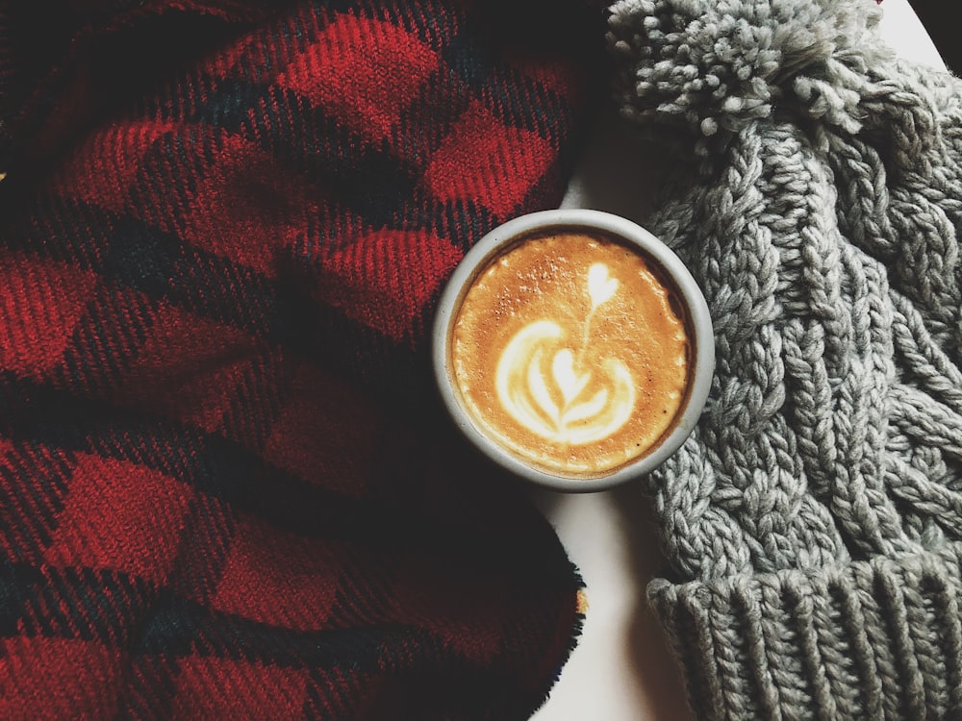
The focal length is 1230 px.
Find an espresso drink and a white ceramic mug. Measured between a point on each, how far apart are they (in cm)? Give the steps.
Espresso drink: at (570, 353), depth ≈ 39.2 cm
White ceramic mug: at (654, 261), depth ≈ 39.1 cm
Gap across the image ≈ 4.0 cm
Depth gap = 39.2 - 39.1 = 0.1 cm
Distance = sqrt(gap across the image^2 + depth gap^2) = sqrt(4.0^2 + 0.1^2) = 4.0 cm
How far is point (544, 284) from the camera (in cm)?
39.5
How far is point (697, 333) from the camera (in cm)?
38.6
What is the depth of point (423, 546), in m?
0.43
